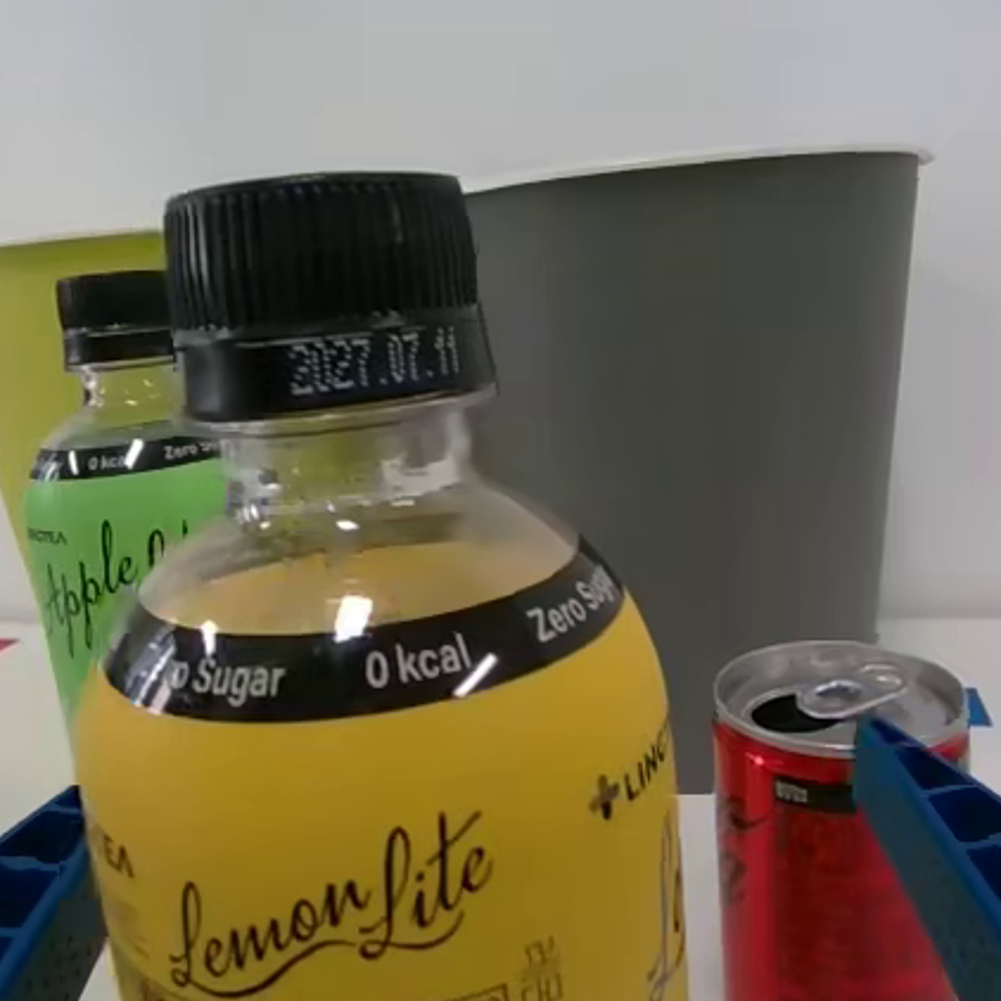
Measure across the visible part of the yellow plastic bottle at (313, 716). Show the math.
Physical size ≈ 5.8 cm
Edges: (77, 729), (667, 698)
Size in pixels = √((667 - 77)² + (729 - 698)²) = 591 px
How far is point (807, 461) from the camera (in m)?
0.328
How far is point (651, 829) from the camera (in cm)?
9.0
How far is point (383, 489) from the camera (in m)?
0.090
